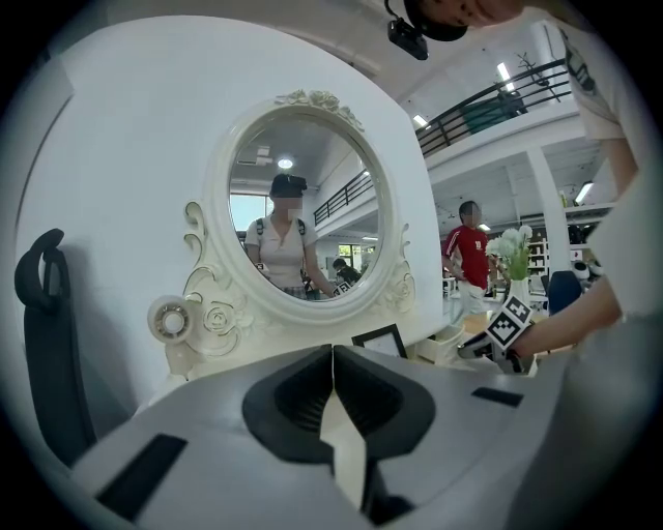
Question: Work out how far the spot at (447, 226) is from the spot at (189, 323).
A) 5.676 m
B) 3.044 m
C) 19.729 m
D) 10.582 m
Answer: A

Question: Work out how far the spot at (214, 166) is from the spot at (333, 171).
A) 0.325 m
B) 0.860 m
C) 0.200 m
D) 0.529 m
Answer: A

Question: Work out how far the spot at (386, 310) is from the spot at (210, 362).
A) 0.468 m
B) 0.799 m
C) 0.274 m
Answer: A

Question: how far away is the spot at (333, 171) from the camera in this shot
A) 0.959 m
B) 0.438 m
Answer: B

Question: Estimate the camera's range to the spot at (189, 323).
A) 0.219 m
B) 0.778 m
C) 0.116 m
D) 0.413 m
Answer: A

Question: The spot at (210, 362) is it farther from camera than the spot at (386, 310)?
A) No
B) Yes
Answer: A

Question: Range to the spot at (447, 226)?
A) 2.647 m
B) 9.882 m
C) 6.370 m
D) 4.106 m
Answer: D

